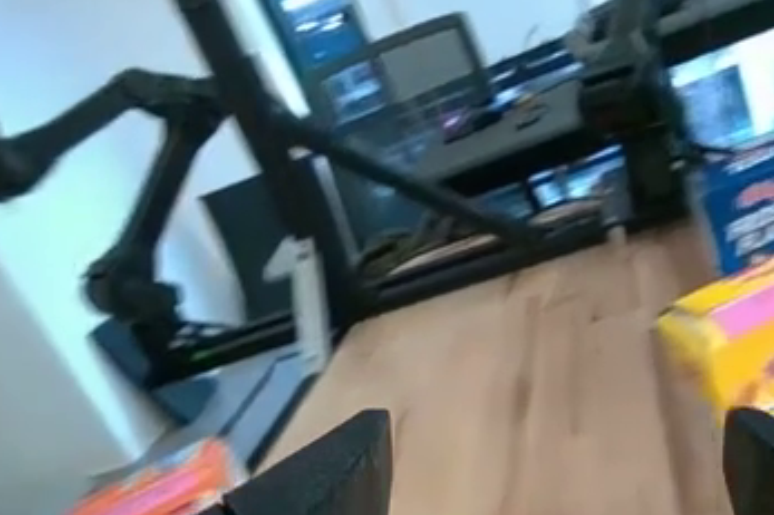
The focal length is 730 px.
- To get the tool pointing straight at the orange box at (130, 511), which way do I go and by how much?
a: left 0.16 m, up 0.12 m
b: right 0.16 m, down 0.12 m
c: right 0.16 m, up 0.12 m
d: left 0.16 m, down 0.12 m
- d
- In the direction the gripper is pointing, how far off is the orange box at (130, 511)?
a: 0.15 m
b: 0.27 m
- a
